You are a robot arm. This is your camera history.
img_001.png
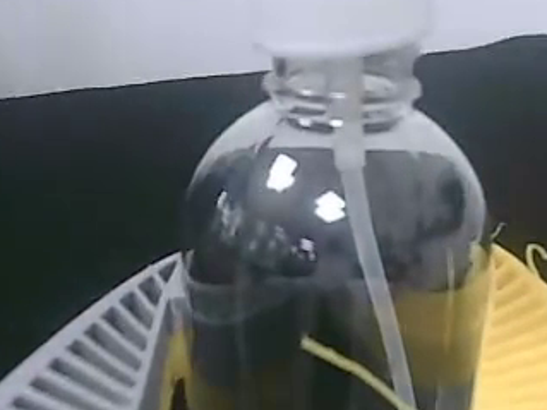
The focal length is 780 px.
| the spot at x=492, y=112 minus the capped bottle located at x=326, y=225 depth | 35 cm |
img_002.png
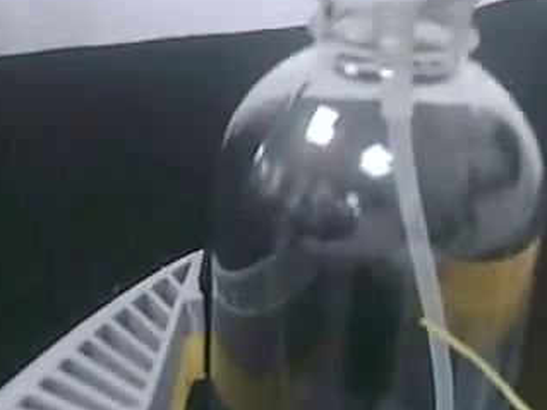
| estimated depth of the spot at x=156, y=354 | 11 cm |
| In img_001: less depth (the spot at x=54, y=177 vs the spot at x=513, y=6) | The spot at x=54, y=177 |
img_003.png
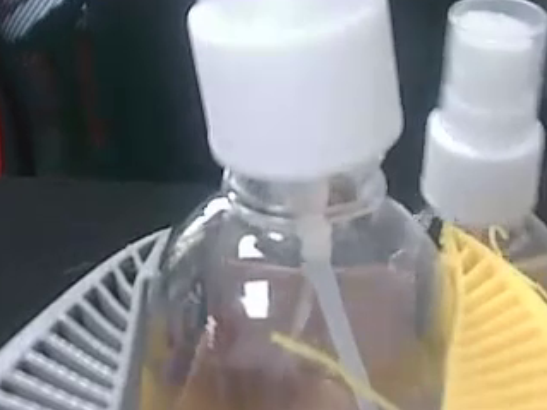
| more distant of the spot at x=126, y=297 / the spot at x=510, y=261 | The spot at x=510, y=261 |
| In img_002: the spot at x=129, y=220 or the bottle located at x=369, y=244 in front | The bottle located at x=369, y=244 |
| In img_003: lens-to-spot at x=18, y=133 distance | 73 cm |
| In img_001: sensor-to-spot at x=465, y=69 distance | 53 cm |
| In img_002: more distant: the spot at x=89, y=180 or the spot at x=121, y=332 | The spot at x=89, y=180 |
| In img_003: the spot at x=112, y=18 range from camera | 53 cm |
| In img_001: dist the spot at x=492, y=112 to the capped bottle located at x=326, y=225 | 37 cm |
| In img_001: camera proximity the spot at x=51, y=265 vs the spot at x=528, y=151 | The spot at x=51, y=265 |
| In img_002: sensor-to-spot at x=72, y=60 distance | 40 cm |
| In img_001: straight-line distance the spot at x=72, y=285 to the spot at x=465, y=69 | 36 cm |
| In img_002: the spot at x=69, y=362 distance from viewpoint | 10 cm |
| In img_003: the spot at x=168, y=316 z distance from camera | 11 cm |
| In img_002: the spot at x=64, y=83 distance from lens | 37 cm |
